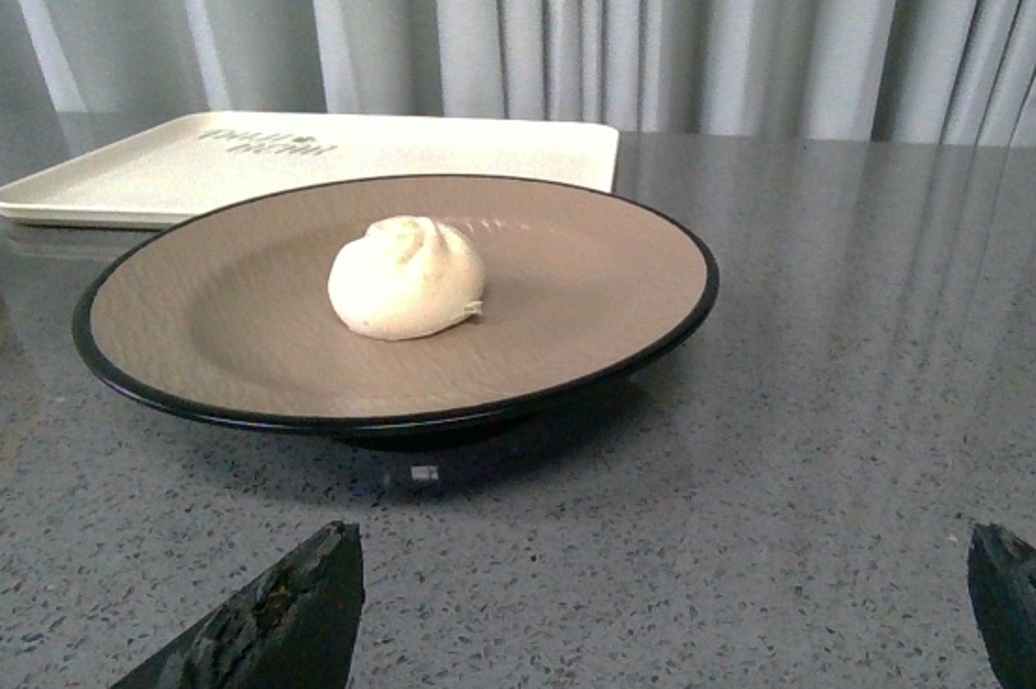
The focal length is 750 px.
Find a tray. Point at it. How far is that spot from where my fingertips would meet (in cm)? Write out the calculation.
Where the fingertips would meet: pixel (647, 545), depth ≈ 10.0 cm
Tray: pixel (195, 163), depth ≈ 57.8 cm
Ahead = object depth - fingertip depth = 57.8 - 10.0 = 47.8 cm
Right of the fingertips ≈ -31.5 cm
Down from the fingertips ≈ -19.0 cm
Straight-line distance = sqrt(ahead^2 + right^2 + down^2) = sqrt(47.8^2 + (-31.5)^2 + (-19.0)^2) = 60.3 cm
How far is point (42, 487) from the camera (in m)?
0.24
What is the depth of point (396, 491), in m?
0.24
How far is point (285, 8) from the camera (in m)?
0.69
